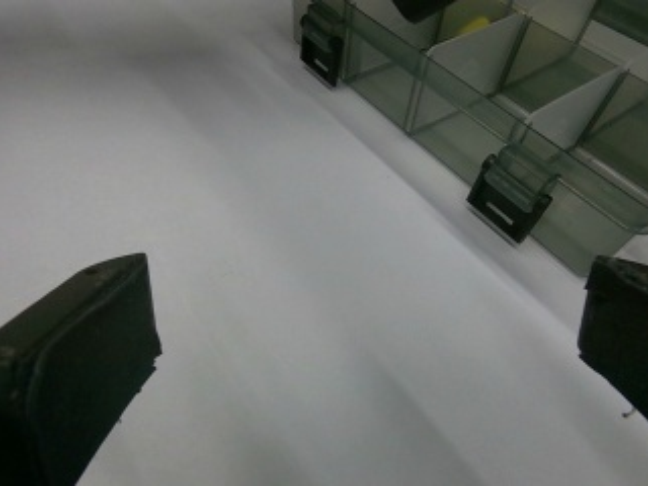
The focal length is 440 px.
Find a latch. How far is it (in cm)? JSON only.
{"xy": [511, 193], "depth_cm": 15.5}
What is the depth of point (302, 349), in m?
0.14
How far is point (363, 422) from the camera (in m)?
0.13
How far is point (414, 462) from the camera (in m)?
0.12
